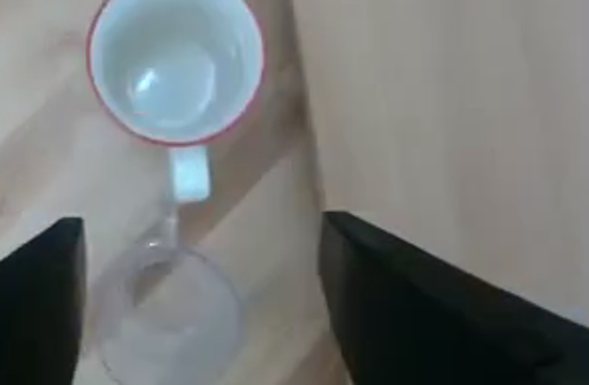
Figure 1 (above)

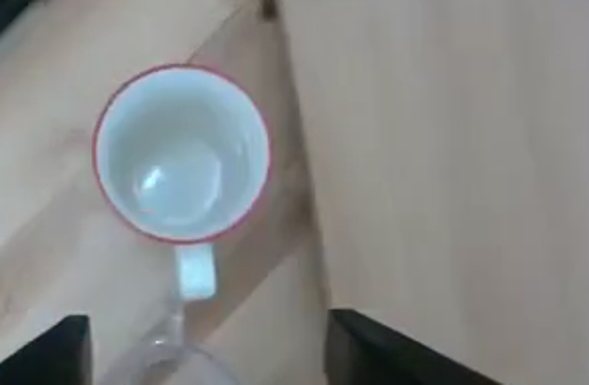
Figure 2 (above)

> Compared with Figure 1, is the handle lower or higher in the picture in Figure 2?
lower
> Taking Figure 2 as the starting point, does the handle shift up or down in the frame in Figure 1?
up
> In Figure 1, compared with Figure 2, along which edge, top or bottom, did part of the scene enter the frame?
bottom
